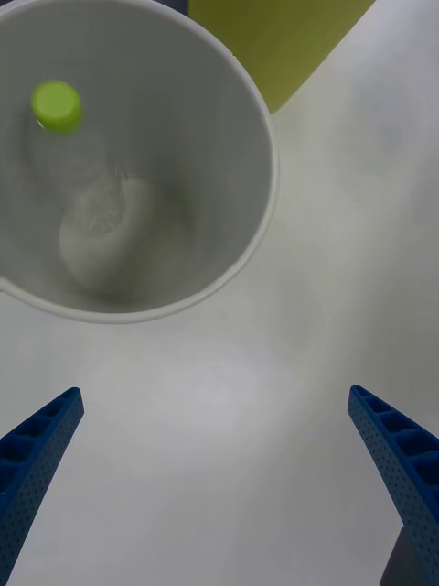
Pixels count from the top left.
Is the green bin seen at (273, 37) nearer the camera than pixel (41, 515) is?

yes

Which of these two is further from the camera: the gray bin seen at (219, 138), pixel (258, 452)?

pixel (258, 452)

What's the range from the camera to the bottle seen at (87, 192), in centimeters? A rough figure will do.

around 42 cm

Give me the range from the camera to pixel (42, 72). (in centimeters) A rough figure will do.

around 25 cm

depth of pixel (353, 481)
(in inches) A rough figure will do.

around 19 in

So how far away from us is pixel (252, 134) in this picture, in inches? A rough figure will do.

around 10 in

